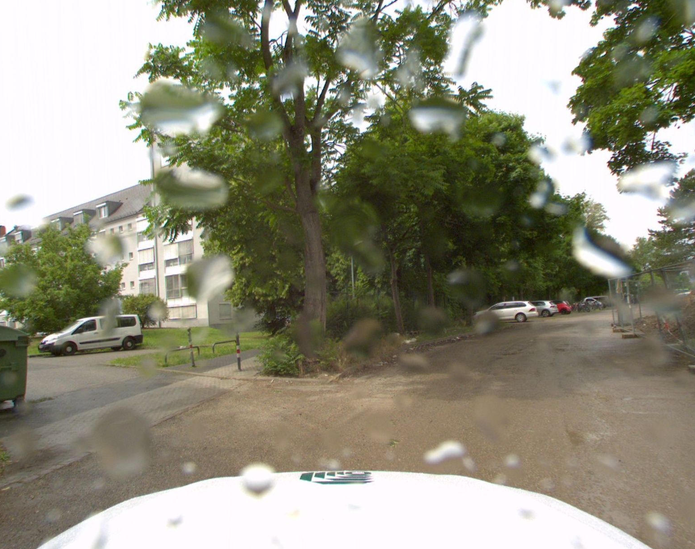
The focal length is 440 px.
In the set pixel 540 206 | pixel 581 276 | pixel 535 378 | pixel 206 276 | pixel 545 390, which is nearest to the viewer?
pixel 545 390

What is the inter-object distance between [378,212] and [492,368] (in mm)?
7094

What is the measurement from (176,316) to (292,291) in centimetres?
2120

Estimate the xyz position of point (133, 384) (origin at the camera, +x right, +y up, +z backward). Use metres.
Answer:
(-4.80, -2.42, -9.36)

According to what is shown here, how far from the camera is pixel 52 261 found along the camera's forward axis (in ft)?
94.8

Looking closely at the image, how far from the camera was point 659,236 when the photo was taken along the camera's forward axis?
65.1 metres

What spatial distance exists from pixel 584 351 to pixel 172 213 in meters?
10.8

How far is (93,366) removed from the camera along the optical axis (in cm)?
1348

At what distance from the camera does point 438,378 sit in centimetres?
870

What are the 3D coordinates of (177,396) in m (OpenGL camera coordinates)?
(-3.25, -2.28, -7.99)

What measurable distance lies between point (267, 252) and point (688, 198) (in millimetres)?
73280

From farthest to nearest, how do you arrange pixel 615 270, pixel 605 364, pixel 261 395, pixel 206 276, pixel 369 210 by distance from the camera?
pixel 615 270, pixel 206 276, pixel 369 210, pixel 605 364, pixel 261 395

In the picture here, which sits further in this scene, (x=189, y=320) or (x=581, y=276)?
(x=581, y=276)

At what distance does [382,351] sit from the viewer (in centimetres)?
1209

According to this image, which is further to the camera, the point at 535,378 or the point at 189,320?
the point at 189,320

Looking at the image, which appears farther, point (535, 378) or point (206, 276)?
point (206, 276)

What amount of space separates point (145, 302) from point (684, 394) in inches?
1489

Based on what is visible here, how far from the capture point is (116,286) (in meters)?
29.2

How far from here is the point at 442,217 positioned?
18784 mm

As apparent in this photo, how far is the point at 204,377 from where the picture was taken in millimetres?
10130

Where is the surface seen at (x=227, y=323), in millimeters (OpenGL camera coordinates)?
(-11569, -4673, -40796)

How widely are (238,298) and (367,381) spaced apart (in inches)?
694

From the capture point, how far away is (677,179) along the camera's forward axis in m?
12.5
